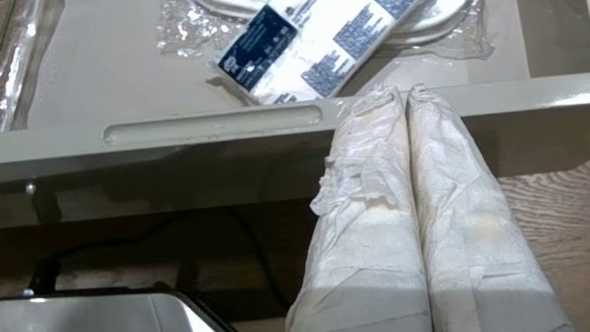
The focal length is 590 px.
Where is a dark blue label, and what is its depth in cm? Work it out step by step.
Location: (267, 36)
Endpoints: (233, 77), (283, 17)
Apparent size = √((283 − 233)² + (77 − 17)²) = 78 px
Actual size ≈ 6.5 cm
Depth = focal length × actual size / apparent size = 590 × 6.5 / 78 = 49.2 cm
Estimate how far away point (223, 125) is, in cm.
30.2
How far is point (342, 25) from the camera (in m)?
0.465
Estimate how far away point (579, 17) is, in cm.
38.4
